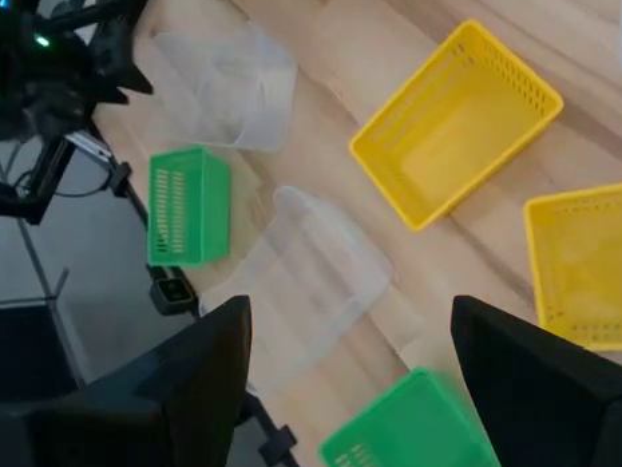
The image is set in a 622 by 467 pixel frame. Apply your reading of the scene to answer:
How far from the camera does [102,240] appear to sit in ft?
7.668

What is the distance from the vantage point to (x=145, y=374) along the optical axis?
0.214ft

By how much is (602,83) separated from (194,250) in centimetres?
51.5

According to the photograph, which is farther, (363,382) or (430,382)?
(363,382)

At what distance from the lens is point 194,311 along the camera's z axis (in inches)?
24.51

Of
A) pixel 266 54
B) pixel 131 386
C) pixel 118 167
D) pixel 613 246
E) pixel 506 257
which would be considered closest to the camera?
pixel 131 386

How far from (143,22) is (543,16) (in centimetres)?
61.9

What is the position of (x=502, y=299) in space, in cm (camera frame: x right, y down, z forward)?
(17.3, 5.9, 38.9)

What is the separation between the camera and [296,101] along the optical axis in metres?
0.533

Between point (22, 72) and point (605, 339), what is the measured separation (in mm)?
549

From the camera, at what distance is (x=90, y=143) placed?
0.763m

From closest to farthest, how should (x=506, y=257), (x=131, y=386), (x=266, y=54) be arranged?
(x=131, y=386) < (x=506, y=257) < (x=266, y=54)

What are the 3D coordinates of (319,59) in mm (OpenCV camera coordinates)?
(9, -206, 515)

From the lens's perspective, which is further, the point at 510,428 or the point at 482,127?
the point at 482,127

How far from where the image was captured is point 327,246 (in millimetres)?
500

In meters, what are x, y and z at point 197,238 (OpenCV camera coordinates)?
(-0.164, 0.008, 0.628)

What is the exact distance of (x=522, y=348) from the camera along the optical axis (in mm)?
76

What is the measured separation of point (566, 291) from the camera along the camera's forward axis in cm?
35.5

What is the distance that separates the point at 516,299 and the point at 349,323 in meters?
0.176

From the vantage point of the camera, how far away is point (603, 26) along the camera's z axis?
0.351 meters

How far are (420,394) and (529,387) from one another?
380 millimetres

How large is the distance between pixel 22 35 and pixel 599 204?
20.73 inches

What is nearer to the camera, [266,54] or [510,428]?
[510,428]
